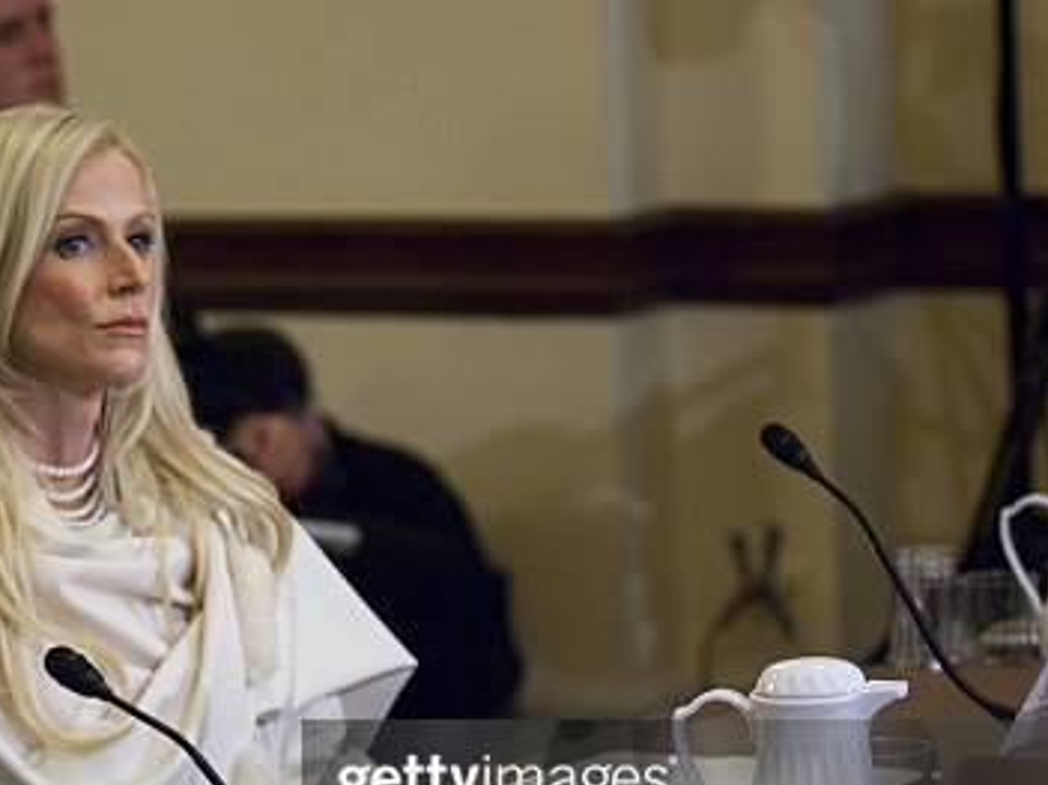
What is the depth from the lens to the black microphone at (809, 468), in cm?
575.4
